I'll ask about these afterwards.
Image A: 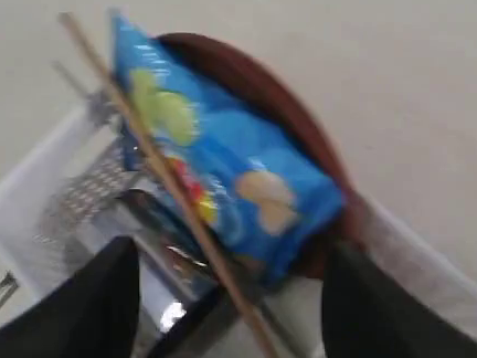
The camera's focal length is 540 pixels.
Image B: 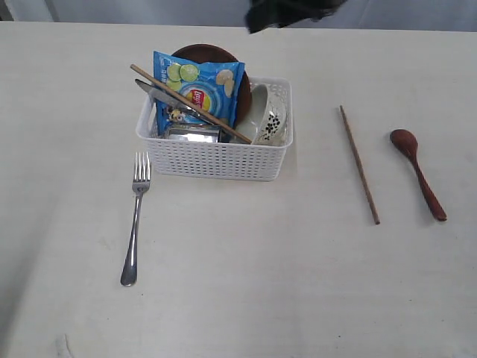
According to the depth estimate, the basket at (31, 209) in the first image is 304 mm from the camera.
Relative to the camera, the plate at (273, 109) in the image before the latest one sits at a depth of 228 mm.
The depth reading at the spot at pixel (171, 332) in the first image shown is 288 mm.
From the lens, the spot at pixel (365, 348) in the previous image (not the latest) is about 93 mm away.
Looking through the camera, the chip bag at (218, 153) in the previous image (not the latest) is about 241 mm away.
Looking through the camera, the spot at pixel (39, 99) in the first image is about 402 mm away.
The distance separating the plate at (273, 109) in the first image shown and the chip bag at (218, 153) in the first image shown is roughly 32 mm.
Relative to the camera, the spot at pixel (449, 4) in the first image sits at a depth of 364 mm.
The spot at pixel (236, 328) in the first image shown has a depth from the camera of 330 mm.
